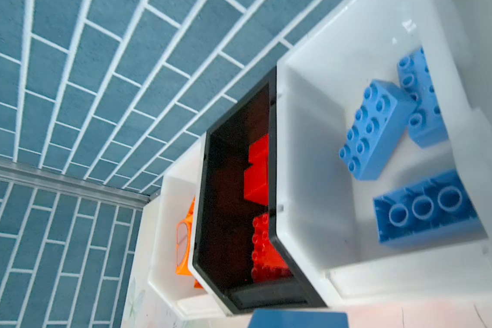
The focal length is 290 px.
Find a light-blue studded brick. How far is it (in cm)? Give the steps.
Location: (379, 125)
Edges: (354, 121), (397, 142)
Size in pixels = sqrt((397 - 354)^2 + (142 - 121)^2) = 48 px
True size ≈ 3.5 cm
Depth = focal length * true size / size in pixels = 290 * 3.5 / 48 = 21.1 cm
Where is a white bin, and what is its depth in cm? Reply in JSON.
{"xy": [396, 17], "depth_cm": 19.8}
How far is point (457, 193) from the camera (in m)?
0.173
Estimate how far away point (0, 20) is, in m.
0.310
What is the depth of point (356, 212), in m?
0.242
